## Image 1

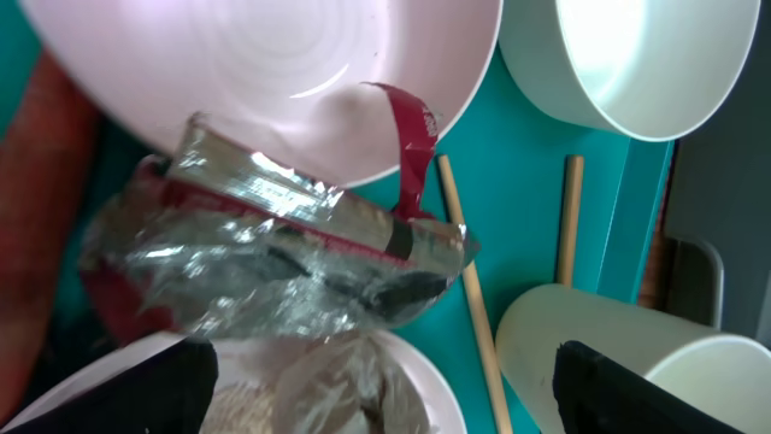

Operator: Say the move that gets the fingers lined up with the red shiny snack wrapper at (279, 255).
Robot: 0.023 metres left / 0.026 metres up
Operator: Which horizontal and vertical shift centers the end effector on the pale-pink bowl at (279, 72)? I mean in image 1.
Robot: 0.036 metres left / 0.058 metres up
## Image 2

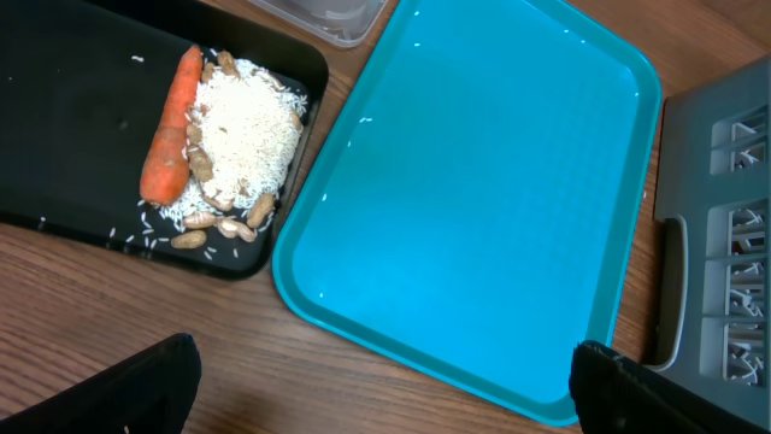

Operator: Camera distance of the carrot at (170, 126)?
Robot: ~0.272 metres
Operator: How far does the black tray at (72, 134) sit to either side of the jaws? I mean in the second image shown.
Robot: 0.222 metres left
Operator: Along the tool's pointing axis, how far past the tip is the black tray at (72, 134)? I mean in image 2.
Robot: ~0.201 metres
